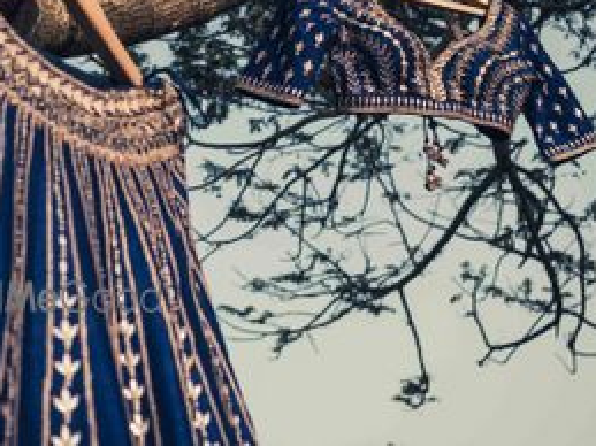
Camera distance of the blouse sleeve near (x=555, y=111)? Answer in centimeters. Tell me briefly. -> About 290 cm.
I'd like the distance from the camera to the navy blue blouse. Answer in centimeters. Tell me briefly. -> About 267 cm.
